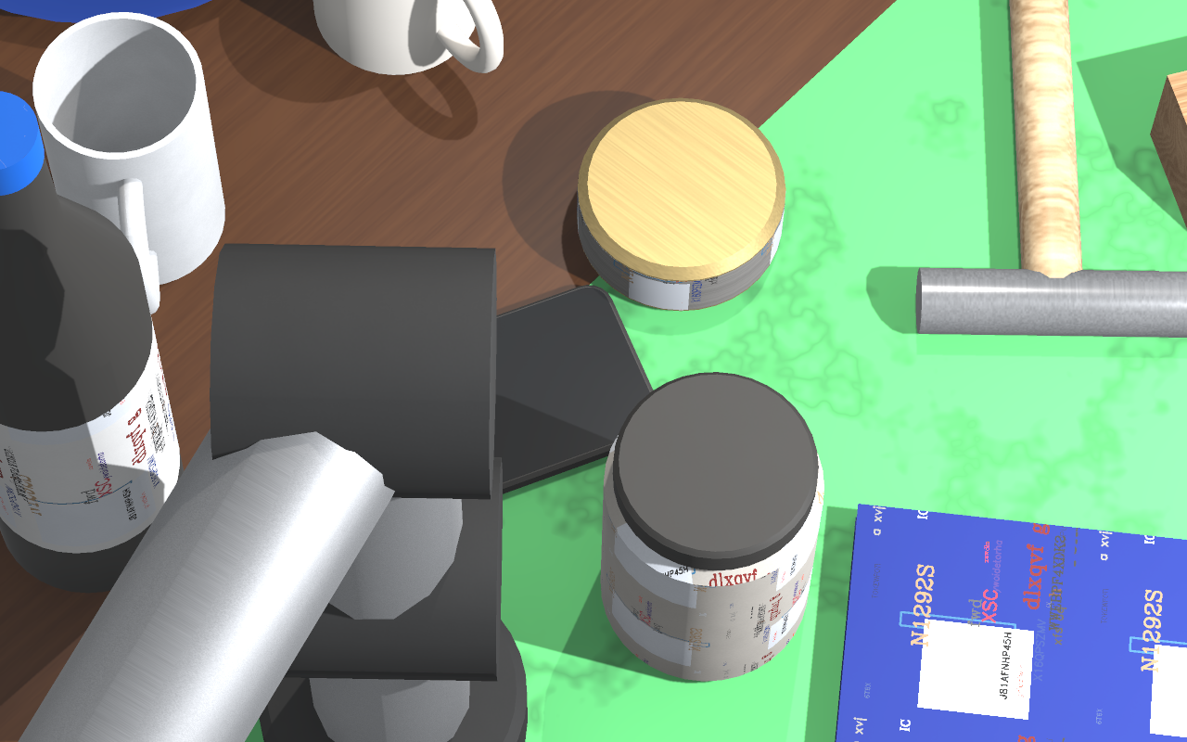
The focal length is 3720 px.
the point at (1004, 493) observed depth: 1.5 metres
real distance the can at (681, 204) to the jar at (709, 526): 0.2 metres
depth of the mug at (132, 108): 1.5 metres
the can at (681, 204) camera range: 1.5 metres
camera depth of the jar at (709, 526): 1.4 metres
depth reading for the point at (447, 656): 1.3 metres
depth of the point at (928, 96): 1.6 metres
